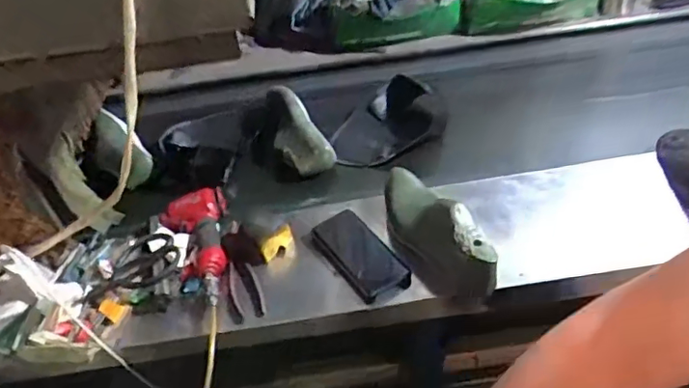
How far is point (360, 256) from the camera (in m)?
0.86
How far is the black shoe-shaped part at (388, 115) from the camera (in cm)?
107.1
